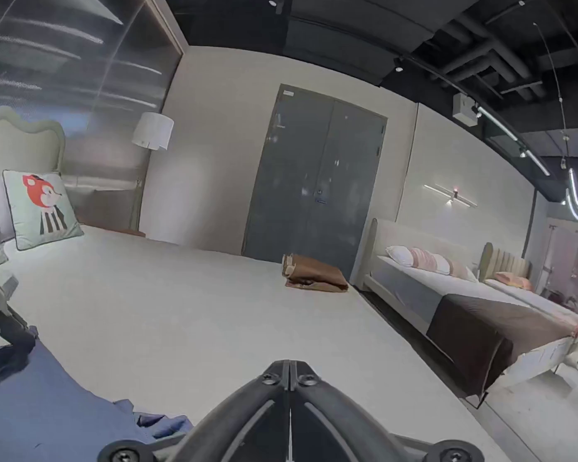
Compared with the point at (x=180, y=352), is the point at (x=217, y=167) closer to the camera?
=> No.
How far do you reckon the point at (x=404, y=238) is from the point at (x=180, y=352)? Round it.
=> 3.0 m.
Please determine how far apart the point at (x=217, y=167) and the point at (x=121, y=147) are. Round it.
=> 1.1 m.
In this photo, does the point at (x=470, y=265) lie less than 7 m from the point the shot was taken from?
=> Yes.
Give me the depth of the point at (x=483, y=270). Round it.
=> 3.2 m.
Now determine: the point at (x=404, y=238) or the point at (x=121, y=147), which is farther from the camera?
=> The point at (x=404, y=238).
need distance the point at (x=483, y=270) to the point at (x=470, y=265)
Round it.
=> 0.6 m.
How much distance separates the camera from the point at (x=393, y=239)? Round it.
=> 2.8 m.
